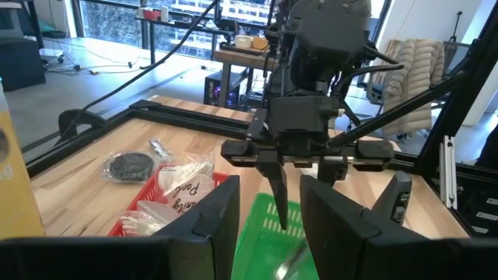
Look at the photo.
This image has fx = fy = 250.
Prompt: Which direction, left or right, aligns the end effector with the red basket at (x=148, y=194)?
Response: left

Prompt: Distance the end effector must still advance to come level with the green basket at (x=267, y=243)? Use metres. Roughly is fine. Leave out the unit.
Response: 0.18

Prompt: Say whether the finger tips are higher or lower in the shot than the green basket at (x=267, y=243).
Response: higher

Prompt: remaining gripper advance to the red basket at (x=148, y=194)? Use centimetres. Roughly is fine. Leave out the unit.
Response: 19

